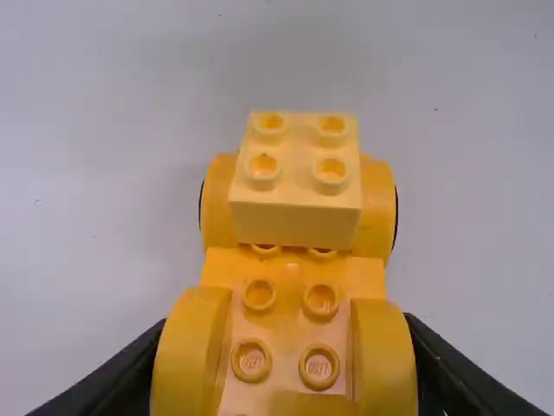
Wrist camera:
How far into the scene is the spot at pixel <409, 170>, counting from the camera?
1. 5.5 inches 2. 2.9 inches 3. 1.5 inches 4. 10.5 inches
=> 1
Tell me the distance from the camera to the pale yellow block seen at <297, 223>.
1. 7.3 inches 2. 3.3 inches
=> 2
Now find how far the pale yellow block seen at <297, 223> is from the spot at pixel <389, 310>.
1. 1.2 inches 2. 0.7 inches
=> 1
